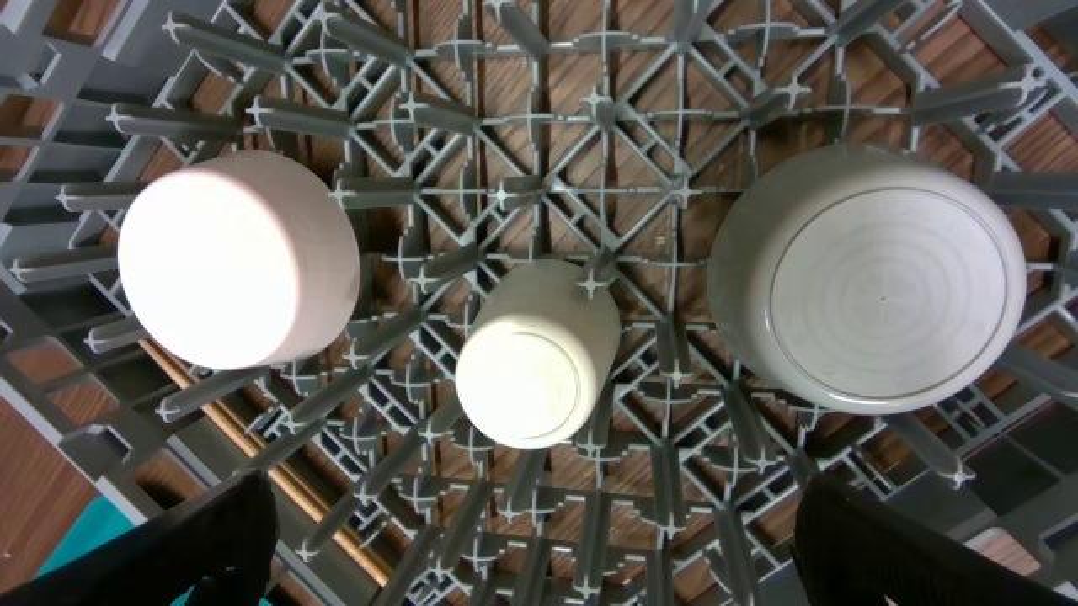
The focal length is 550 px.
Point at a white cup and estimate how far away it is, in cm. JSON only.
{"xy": [238, 238], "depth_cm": 25.3}
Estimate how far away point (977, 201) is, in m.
0.194
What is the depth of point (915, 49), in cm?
25.8
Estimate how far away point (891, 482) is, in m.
0.297
